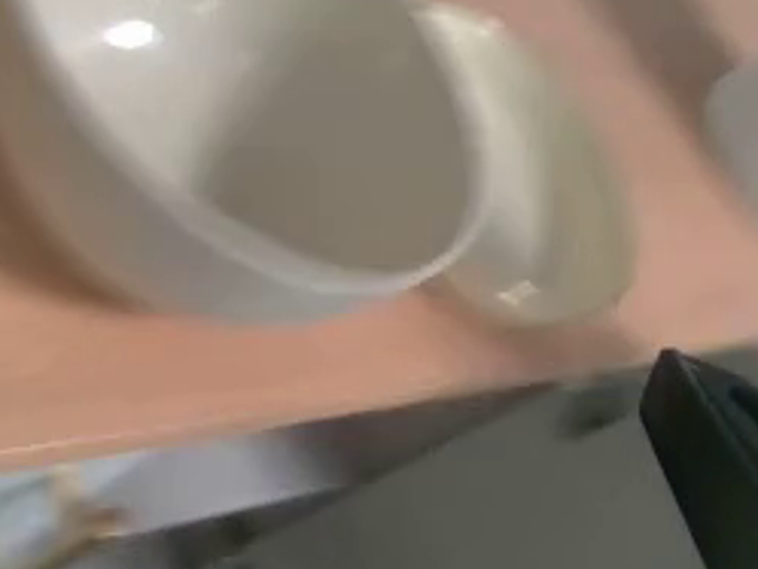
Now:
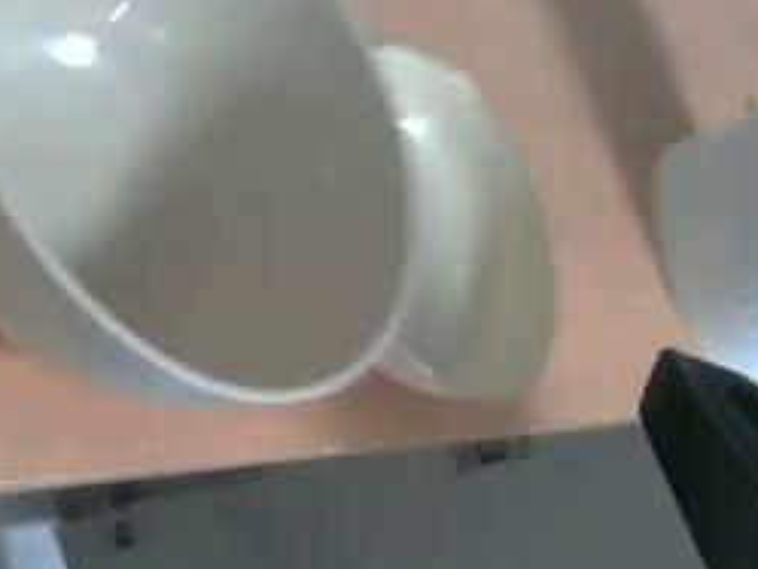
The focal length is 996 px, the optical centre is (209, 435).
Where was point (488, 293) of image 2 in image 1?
[563, 232]
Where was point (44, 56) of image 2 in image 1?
[105, 43]
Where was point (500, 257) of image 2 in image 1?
[568, 196]
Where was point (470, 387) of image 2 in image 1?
[563, 316]
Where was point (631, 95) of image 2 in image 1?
[667, 41]
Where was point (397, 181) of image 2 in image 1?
[454, 104]
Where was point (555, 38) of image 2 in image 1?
out of view
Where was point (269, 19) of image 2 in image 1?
out of view
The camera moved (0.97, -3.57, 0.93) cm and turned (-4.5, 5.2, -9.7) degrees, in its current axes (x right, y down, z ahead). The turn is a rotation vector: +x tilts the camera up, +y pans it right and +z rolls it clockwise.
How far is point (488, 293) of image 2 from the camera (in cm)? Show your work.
In image 1: (563, 232)
Lens distortion: small
Corrected for the turn = (563, 232) rotated by (4.5, -5.2, 9.7) degrees = (504, 211)
Shift in y = 211 − 293 = -82 px
Pixels from centre = 211 − 435 = -224 px
Depth = (focal length × move down − pixels from centre × move ahead) ÷ shift = (996 × (-3.57) − (-224) × 0.93) ÷ (-82) = (-3555.72 − (-208.32)) ÷ (-82) = -3347.4 ÷ (-82) = 40.8 cm
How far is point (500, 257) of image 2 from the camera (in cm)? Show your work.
In image 1: (568, 196)
Lens distortion: small
Corrected for the turn = (568, 196) rotated by (4.5, -5.2, 9.7) degrees = (516, 177)
Shift in y = 177 − 257 = -80 px
Pixels from centre = 177 − 435 = -258 px
Depth = (focal length × move down − pixels from centre × move ahead) ÷ shift = (996 × (-3.57) − (-258) × 0.93) ÷ (-80) = (-3555.72 − (-239.94)) ÷ (-80) = -3315.78 ÷ (-80) = 41.4 cm
